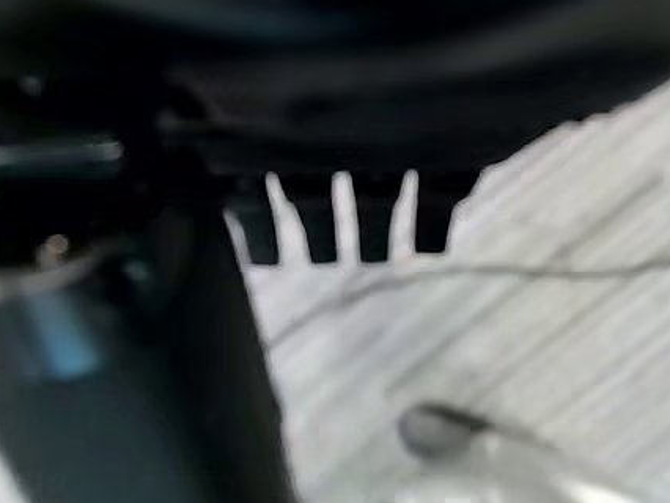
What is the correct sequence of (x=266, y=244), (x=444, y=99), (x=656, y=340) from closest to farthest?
(x=444, y=99)
(x=266, y=244)
(x=656, y=340)

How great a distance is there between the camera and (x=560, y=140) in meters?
0.648

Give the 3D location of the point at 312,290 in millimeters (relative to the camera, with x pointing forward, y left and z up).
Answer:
(661, 31, -54)

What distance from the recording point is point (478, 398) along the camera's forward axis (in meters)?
0.593

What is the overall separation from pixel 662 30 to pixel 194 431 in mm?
84

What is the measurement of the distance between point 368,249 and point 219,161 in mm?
107

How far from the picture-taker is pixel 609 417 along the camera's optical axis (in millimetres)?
574

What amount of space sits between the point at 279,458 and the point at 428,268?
551mm

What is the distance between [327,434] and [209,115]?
2.003 ft

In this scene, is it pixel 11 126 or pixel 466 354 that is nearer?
pixel 11 126

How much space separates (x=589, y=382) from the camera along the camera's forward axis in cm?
58.3

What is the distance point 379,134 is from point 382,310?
22.73 inches

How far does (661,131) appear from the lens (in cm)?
61.7

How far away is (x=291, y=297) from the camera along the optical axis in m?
0.665

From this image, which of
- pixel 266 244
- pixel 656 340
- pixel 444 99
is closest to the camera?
pixel 444 99

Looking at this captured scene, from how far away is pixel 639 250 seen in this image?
59.7 centimetres

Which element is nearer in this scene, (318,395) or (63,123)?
(63,123)

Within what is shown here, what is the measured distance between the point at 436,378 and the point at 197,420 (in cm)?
56.8

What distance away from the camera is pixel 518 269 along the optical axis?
61.5cm

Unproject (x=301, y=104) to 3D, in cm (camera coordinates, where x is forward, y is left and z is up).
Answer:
(6.2, 0.4, 1.9)

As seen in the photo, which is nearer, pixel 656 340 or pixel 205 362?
pixel 205 362

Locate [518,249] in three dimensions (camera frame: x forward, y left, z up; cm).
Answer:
(62.0, -24.6, 0.3)

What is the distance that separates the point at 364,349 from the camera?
62.9 cm
